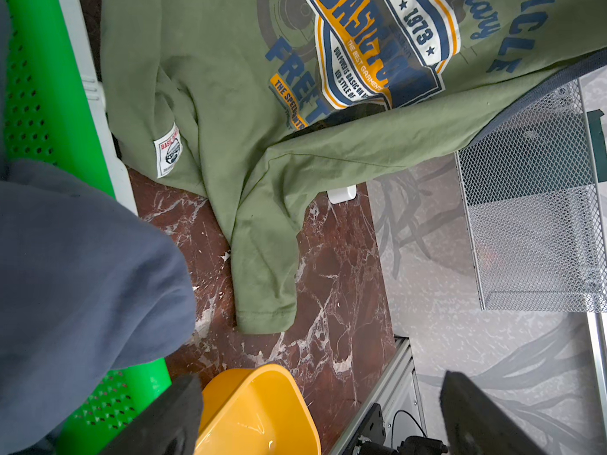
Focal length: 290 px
Q1. Please say distance from gripper finger tip until the small white label at column 168, row 144.
A1. 23.8 centimeters

Q2. Relative to my gripper, is the bright green perforated plastic basket at column 49, row 124 on the left or the right?
A2. Left

Q3. Would the bright green perforated plastic basket at column 49, row 124 remain out ahead of the end effector after it moves 3.9 centimeters forward? Yes or no?
A3. Yes

